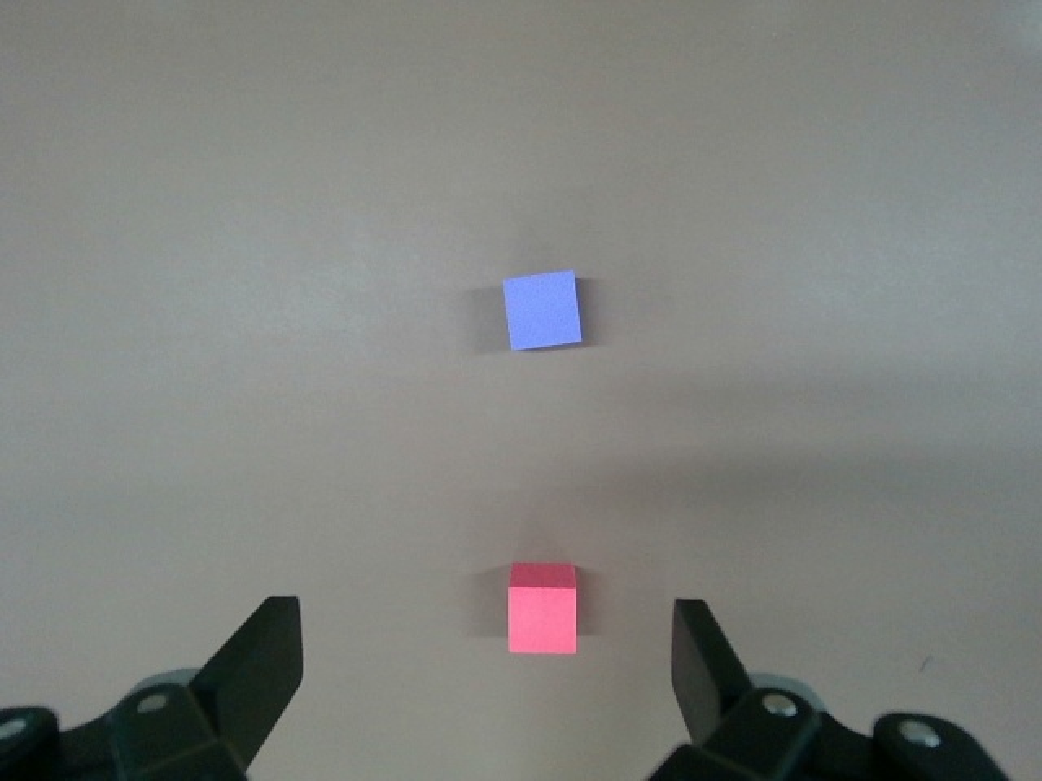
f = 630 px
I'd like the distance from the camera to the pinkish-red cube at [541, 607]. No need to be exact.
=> 0.56 metres
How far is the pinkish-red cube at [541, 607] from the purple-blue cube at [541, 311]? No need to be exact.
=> 0.26 metres
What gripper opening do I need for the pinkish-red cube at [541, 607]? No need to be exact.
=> 0.06 metres
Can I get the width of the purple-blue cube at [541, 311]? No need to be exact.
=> 0.06 metres
